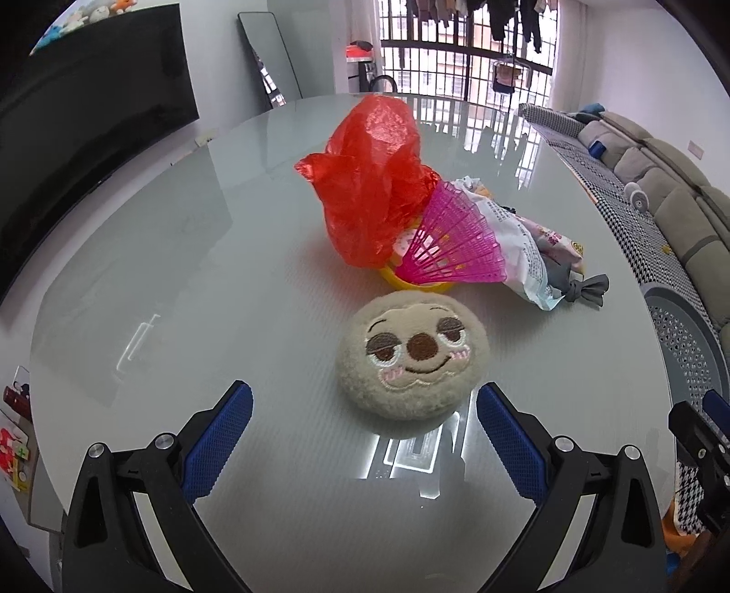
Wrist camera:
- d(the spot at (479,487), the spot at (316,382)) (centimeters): 10.9
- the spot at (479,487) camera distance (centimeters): 11.4
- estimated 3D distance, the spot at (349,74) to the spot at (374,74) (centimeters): 65.1
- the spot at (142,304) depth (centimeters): 20.4
